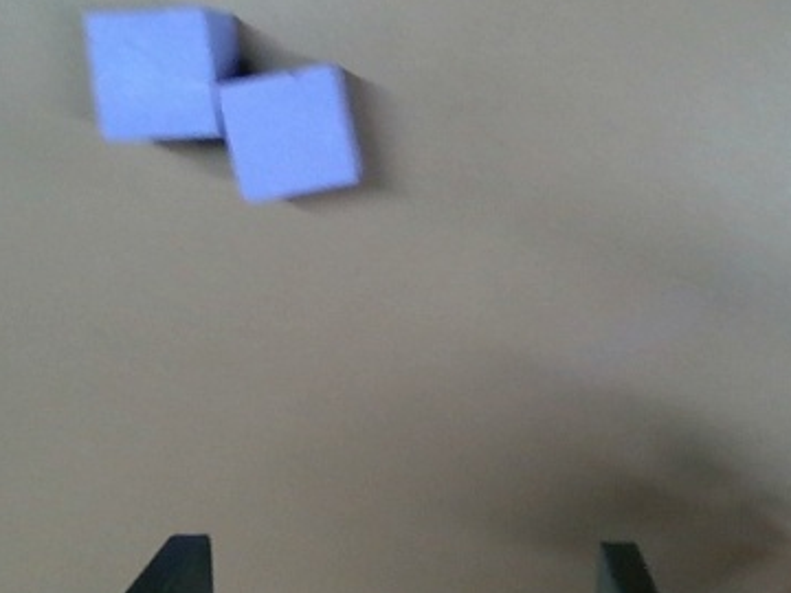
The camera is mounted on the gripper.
Side to side, the width of the light blue block at (159, 62) is about 7 centimeters.
The distance from the camera to the light blue block at (159, 62) is 42 centimeters.
